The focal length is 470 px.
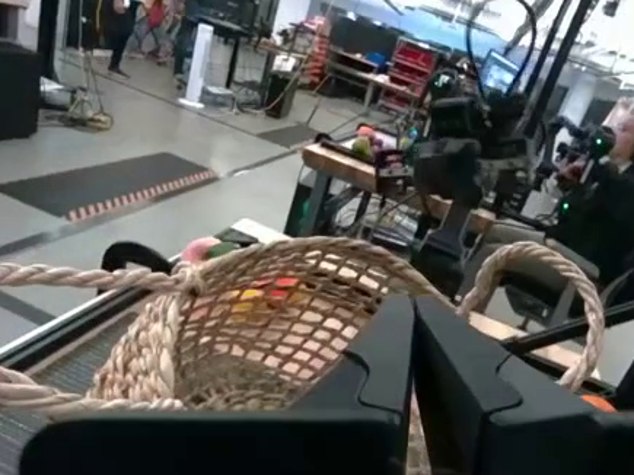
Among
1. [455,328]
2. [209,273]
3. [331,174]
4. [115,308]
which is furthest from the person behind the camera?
[331,174]

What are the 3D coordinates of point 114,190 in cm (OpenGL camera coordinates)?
(-126.3, 29.9, -314.6)

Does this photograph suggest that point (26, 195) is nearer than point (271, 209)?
Yes

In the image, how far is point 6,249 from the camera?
7.442ft

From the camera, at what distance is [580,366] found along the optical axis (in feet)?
1.013

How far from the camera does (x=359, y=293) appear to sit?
1.524 ft

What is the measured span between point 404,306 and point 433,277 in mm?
667

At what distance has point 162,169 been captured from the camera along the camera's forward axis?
3.688 metres

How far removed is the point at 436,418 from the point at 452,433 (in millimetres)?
10

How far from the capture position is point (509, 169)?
0.552 metres

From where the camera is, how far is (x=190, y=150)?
4257mm

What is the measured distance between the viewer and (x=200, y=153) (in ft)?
13.998

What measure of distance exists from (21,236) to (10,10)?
6.700ft

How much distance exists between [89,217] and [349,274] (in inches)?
102.21

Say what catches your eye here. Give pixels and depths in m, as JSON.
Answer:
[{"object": "person", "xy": [628, 188], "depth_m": 1.601}]

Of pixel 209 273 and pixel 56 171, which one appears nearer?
pixel 209 273

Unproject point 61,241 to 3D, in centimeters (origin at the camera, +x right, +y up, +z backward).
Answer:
(-122.5, -1.7, -244.7)

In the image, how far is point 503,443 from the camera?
0.051 metres
